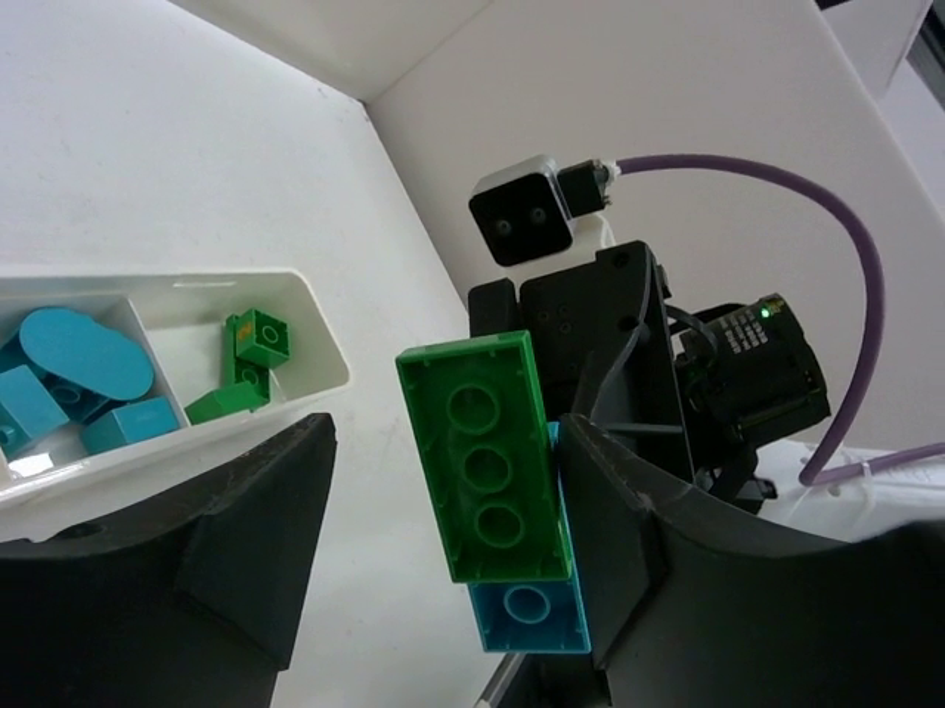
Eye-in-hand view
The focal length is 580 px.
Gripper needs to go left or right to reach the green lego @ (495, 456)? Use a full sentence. Horizontally, the green lego @ (495, 456) is offset from the gripper to the right.
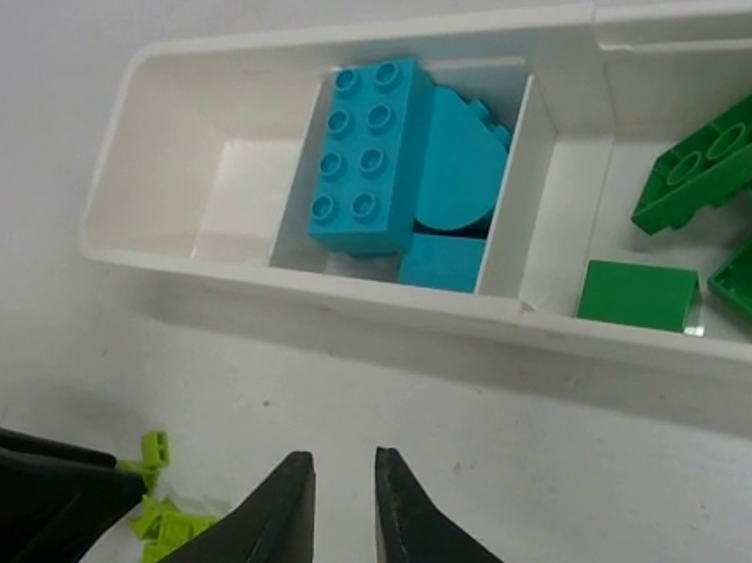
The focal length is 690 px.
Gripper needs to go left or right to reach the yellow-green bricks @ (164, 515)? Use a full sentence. Horizontally, the yellow-green bricks @ (164, 515) is offset from the gripper to the left.
